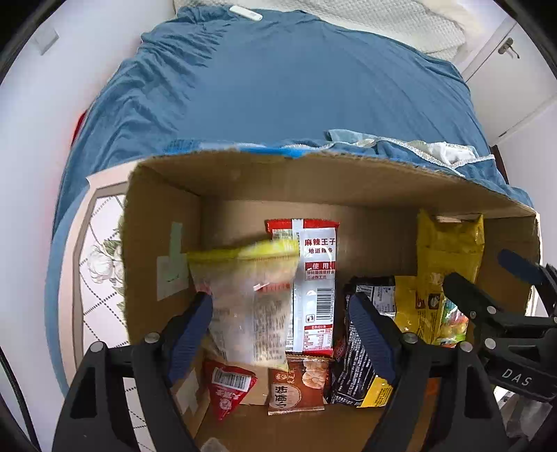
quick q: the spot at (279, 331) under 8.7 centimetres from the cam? no
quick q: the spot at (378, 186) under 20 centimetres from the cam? yes
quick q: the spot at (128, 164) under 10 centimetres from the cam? no
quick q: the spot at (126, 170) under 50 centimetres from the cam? yes
